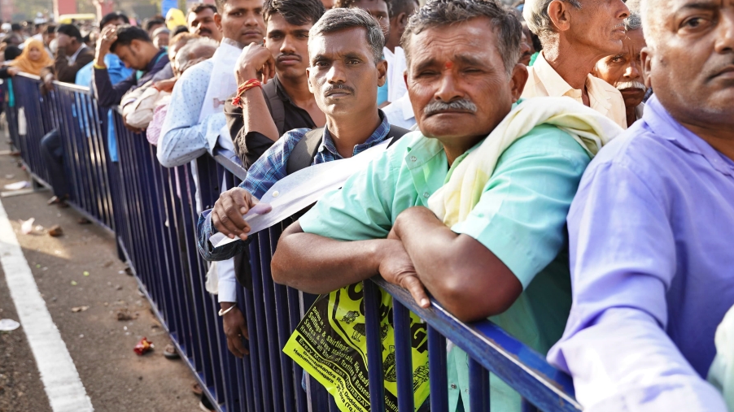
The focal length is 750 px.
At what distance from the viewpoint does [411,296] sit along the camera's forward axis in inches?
62.4

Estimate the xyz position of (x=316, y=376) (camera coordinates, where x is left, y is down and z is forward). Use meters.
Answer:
(0.14, 0.49, 2.14)

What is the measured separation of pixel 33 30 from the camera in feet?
73.6

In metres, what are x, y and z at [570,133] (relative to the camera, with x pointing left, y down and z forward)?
(-0.43, -0.15, 1.59)

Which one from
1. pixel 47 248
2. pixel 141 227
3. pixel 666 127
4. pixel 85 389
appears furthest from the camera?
pixel 47 248

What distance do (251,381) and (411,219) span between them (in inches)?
64.8

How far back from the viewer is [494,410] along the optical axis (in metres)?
1.68

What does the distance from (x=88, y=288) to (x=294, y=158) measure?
3999 mm

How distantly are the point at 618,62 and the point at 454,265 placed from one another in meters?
2.38

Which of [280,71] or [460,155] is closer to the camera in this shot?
[460,155]

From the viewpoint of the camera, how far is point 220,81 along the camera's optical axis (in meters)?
3.96

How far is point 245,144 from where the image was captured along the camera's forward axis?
9.94 feet

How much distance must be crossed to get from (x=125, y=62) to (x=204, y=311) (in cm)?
305

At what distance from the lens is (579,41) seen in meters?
3.01

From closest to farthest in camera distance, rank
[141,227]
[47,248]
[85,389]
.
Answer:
[85,389], [141,227], [47,248]

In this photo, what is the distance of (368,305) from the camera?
1.87 meters

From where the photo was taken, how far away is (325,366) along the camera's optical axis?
7.00ft

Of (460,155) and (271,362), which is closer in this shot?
(460,155)

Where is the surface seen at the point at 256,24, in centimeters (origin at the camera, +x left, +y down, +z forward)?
(64, -105, 432)

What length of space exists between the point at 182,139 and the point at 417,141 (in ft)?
6.44

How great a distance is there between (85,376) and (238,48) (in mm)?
2173

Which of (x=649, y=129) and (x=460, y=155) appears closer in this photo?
(x=649, y=129)

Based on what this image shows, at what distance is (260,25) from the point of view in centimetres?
433
